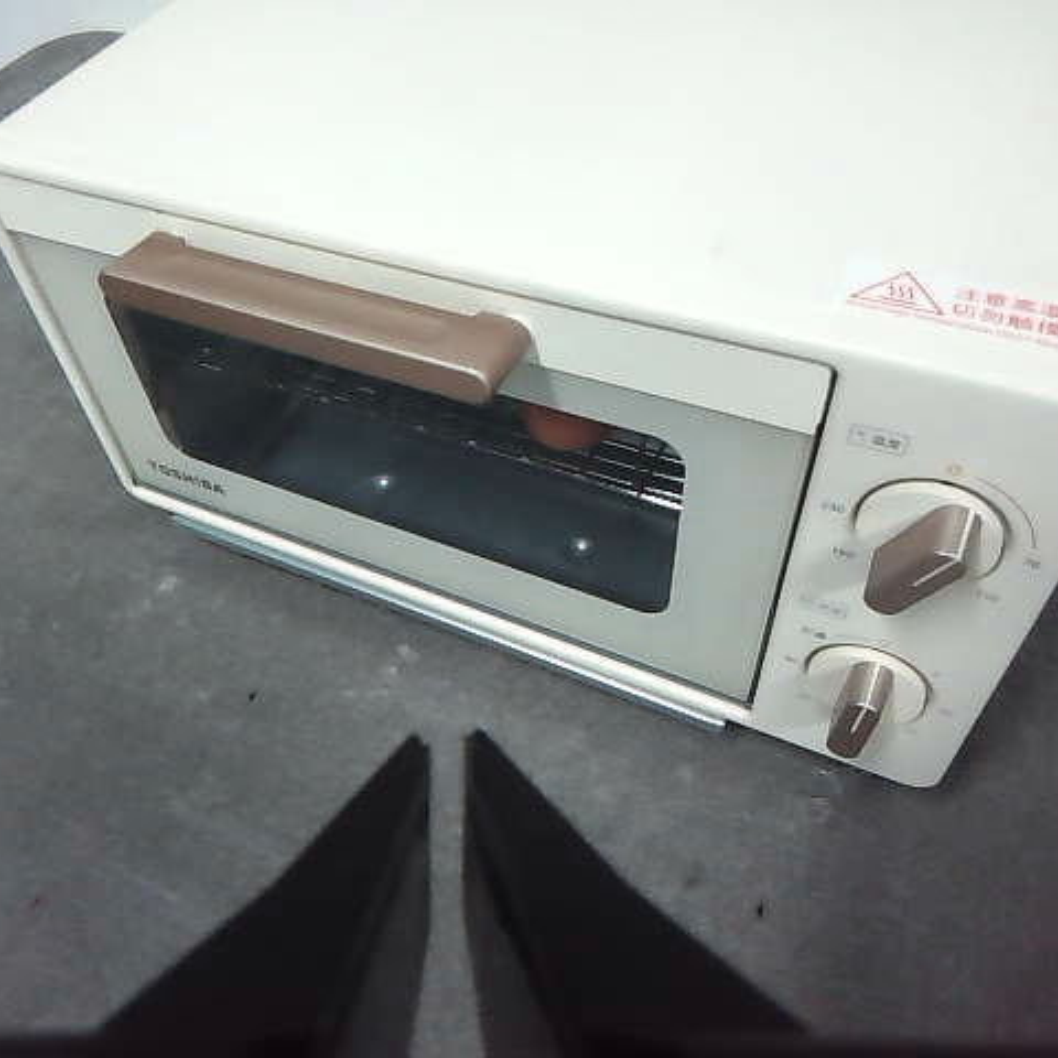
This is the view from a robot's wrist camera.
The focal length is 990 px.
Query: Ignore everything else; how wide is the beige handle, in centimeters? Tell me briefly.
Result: About 2.3 cm, judging by the image.
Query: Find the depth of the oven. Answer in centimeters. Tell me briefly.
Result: That's 28.2 cm.
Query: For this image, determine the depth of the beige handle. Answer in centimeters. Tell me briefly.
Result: The depth is 28.2 cm.
